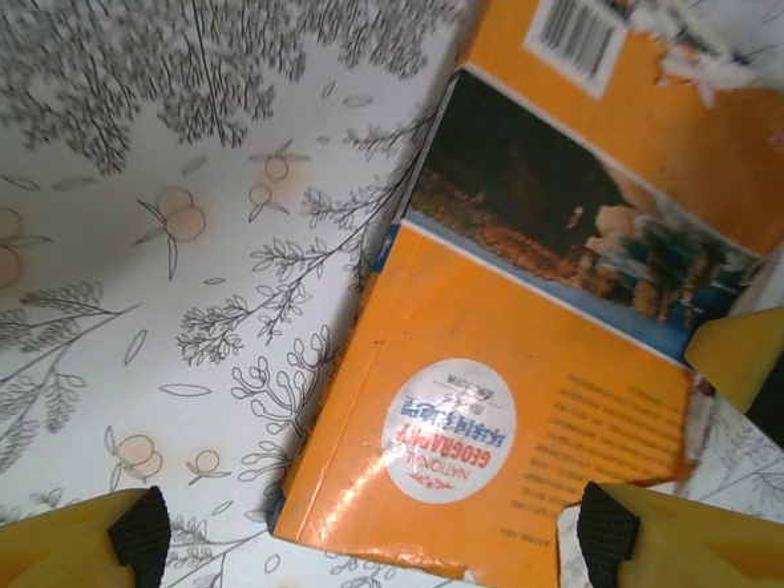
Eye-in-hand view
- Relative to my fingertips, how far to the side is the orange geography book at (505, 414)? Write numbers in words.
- Five centimetres to the right.
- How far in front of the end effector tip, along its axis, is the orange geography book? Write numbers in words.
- Eight centimetres.
